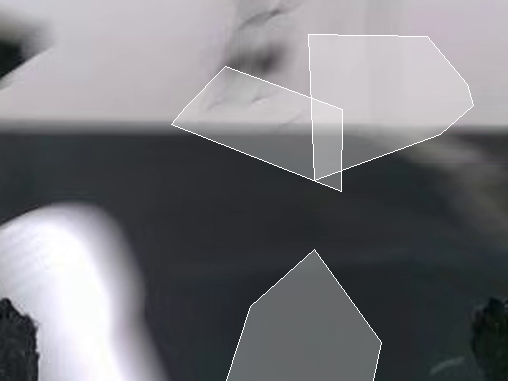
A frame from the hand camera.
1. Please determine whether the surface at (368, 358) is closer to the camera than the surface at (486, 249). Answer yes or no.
Yes
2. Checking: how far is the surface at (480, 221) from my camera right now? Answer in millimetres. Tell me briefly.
About 475 millimeters.
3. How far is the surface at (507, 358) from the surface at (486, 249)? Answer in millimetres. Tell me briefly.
Best guess: 372 millimeters.
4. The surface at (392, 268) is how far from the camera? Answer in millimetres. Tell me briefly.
Around 400 millimeters.
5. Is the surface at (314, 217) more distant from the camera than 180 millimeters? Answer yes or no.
Yes
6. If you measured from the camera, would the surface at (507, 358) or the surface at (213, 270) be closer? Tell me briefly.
That's the surface at (507, 358).
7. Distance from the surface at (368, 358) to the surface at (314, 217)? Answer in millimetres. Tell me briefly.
Roughly 121 millimeters in a straight line.
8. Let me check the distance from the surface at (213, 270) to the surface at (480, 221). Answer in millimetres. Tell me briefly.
They're about 212 millimeters apart.
